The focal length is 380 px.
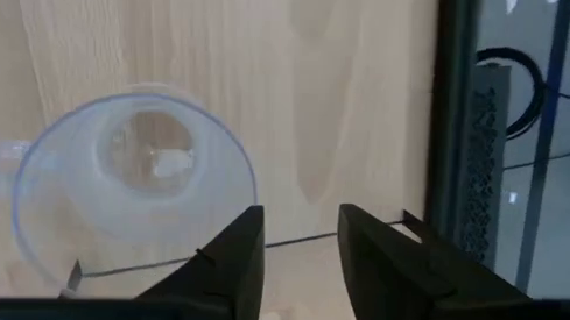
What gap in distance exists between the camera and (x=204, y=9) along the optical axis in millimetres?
180

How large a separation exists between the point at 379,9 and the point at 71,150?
177mm

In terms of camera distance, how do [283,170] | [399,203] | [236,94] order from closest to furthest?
[236,94]
[283,170]
[399,203]

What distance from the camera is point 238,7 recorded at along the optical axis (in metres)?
0.184

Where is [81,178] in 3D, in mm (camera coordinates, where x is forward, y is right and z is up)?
(185, -104, -9)

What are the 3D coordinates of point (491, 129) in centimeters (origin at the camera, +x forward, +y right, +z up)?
(65.8, 35.0, 5.2)

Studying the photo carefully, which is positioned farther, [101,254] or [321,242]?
[321,242]

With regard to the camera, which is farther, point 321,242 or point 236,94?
point 321,242

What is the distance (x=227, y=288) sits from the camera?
0.061 m

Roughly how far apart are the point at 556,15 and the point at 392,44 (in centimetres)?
144.3

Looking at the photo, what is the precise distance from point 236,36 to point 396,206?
0.480 ft

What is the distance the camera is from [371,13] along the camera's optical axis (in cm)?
20.6

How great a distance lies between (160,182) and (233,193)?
41 mm

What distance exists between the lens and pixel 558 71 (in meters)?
1.370

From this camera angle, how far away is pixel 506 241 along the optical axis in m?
1.553

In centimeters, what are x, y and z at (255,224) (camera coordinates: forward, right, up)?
(9.0, -0.7, -1.5)

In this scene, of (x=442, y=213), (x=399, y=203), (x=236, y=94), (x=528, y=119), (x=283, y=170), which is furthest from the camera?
(x=528, y=119)

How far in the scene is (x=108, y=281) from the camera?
205mm

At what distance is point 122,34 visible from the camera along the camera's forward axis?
17.2cm

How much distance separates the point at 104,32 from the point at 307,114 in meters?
0.110

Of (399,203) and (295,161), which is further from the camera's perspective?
(399,203)

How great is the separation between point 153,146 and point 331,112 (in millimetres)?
99

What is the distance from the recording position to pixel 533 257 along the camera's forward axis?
1.650 meters
